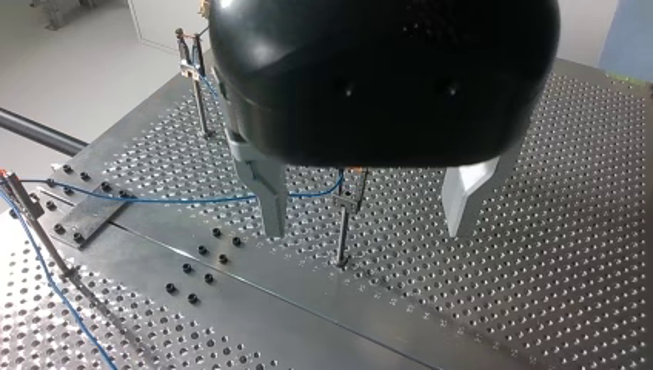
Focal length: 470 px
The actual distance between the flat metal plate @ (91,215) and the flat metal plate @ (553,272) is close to 59.0 centimetres.
